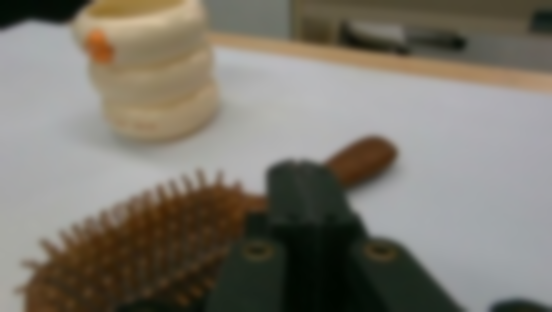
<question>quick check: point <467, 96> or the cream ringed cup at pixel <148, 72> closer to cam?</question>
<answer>cream ringed cup at pixel <148, 72></answer>
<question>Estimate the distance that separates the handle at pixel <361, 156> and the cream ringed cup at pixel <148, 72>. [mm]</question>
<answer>164</answer>
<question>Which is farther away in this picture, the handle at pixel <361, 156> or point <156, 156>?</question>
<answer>point <156, 156></answer>
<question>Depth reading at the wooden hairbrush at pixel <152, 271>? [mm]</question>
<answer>121</answer>
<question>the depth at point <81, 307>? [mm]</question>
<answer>103</answer>
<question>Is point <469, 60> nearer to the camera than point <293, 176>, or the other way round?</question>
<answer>point <293, 176></answer>
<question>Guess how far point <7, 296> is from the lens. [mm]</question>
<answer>194</answer>
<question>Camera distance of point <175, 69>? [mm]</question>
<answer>278</answer>
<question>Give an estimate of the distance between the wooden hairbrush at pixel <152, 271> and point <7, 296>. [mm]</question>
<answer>134</answer>
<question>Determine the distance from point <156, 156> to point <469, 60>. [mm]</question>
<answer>1887</answer>
